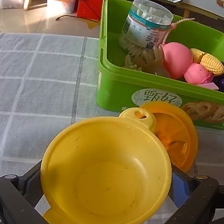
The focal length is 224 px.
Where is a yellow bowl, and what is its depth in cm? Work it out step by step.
Pixel: (108, 176)
Endpoints: (40, 172), (171, 172)
Size in the image = 171 - 40 = 131 px
Physical size ~ 7.5 cm
Distance from the camera = focal length * physical size / size in the image = 224 * 7.5 / 131 = 12.8 cm
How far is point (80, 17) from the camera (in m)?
1.07
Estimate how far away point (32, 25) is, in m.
0.96
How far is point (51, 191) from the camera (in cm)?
11.9
